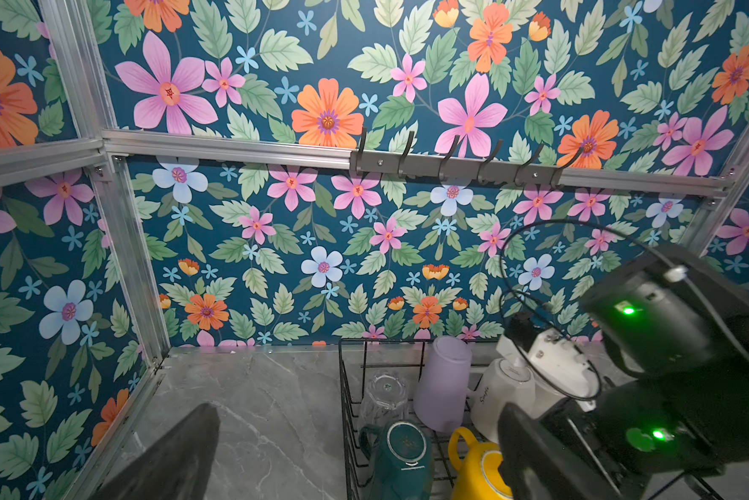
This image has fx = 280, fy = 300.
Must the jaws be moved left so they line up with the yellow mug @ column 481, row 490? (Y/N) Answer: N.
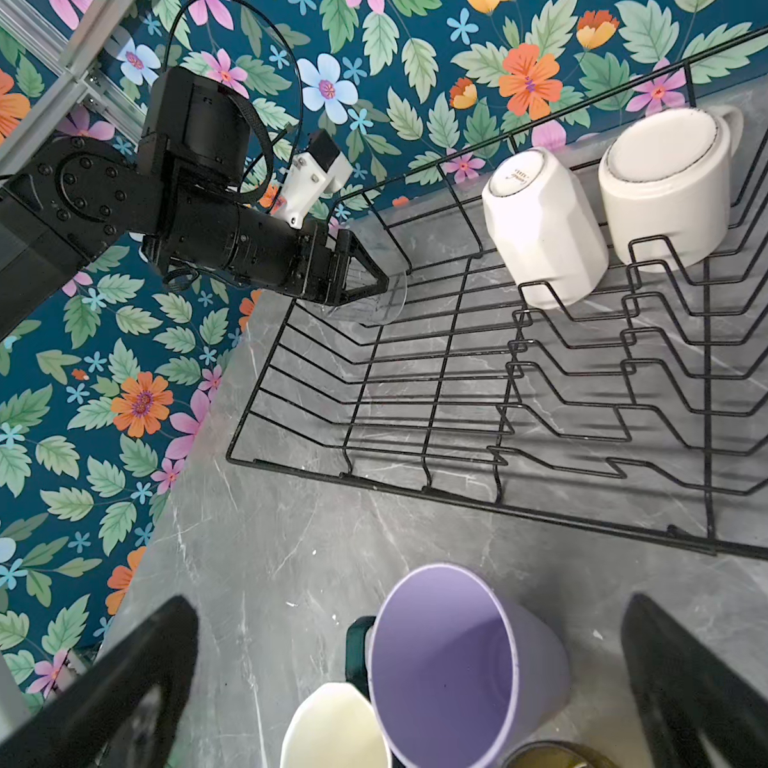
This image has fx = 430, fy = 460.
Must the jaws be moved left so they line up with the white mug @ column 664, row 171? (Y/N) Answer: N.
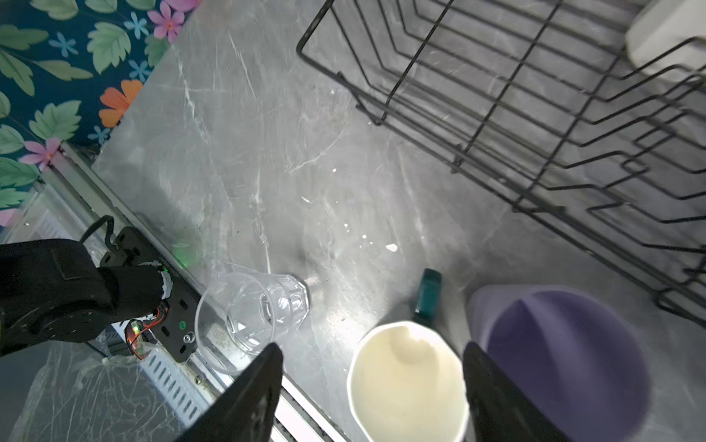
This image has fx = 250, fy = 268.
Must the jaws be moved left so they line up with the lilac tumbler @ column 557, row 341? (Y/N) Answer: N.
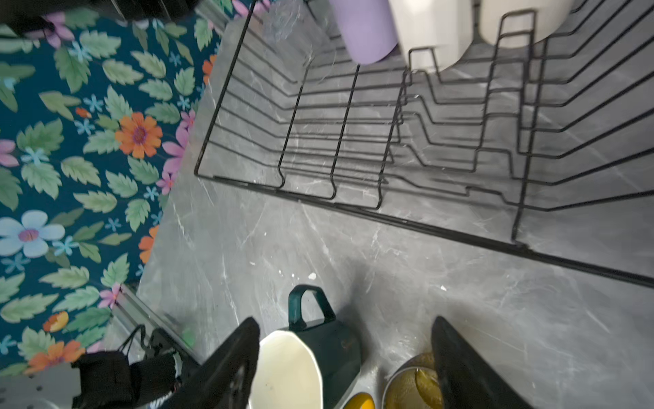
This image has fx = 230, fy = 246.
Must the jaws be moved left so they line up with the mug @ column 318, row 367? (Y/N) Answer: Y.
